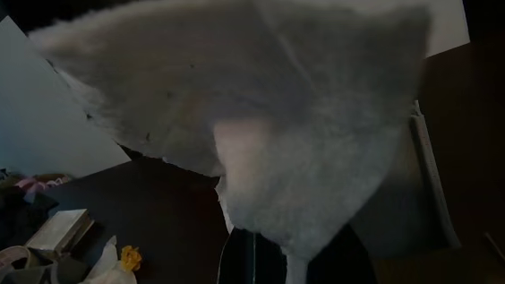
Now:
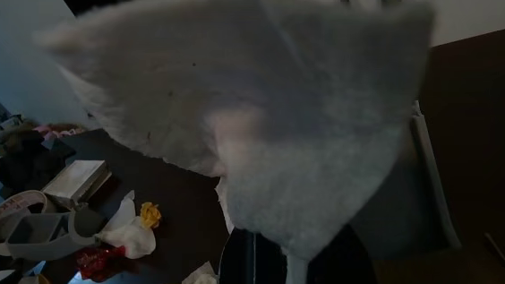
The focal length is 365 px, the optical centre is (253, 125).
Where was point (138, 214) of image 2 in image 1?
[119, 259]
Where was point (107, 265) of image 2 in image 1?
out of view
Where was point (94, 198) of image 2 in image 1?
[77, 247]
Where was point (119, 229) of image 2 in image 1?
[102, 276]
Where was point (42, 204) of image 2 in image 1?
[26, 259]
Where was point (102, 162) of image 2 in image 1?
[84, 210]
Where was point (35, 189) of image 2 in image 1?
[18, 244]
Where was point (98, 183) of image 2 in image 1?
[82, 231]
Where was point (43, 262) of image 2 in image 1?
out of view
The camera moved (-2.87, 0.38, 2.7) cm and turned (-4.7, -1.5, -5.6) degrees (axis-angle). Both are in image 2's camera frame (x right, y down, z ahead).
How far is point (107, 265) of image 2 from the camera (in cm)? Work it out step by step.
Match in image 1: out of view, so can't triangulate
Depth by eye ≈ 40.3 cm
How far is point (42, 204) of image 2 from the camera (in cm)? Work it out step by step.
Match in image 1: (26, 259)
Lens distortion: small
With the camera's turn undone = (26, 259) rotated by (4.7, 1.5, 5.6) degrees = (34, 203)
Shift in x = 34 − 42 = -8 px, too small to triangulate
Depth by eye ≈ 52.4 cm
